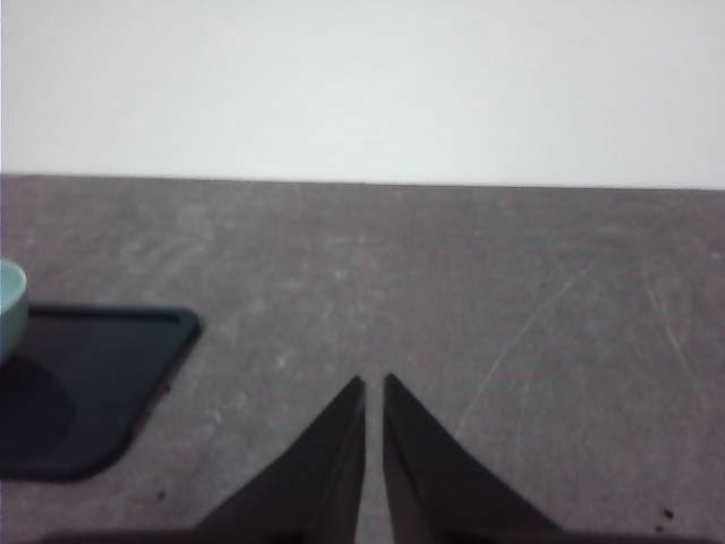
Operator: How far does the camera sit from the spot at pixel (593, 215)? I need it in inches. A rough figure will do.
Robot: Approx. 26 inches.
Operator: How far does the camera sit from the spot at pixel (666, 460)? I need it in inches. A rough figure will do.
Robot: Approx. 12 inches.
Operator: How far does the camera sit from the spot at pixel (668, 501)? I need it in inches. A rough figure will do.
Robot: Approx. 11 inches.
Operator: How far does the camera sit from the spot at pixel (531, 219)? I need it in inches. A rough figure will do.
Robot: Approx. 25 inches.
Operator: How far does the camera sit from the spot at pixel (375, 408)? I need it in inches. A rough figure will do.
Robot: Approx. 13 inches.
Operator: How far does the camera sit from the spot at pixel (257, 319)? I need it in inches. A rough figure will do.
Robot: Approx. 17 inches.
